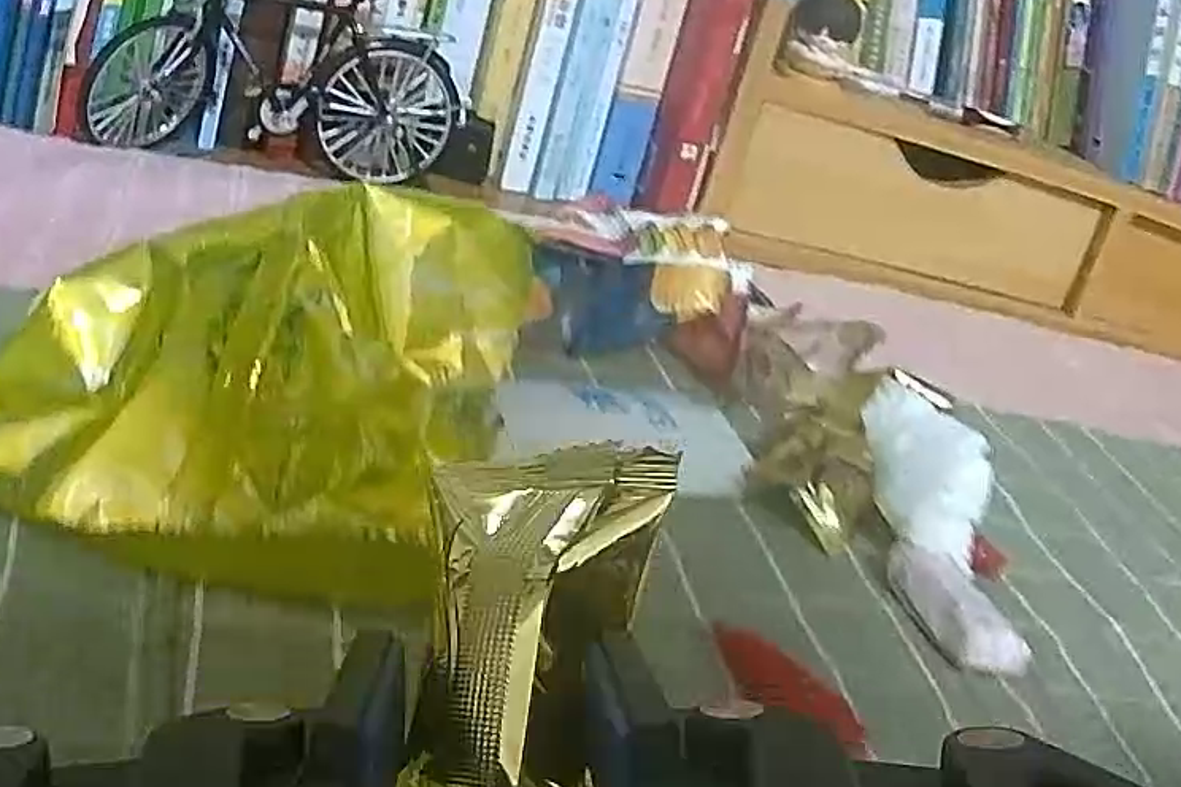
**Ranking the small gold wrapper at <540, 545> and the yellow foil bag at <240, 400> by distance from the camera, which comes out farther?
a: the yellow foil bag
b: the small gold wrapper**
a

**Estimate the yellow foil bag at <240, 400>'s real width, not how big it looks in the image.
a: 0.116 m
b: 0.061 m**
a

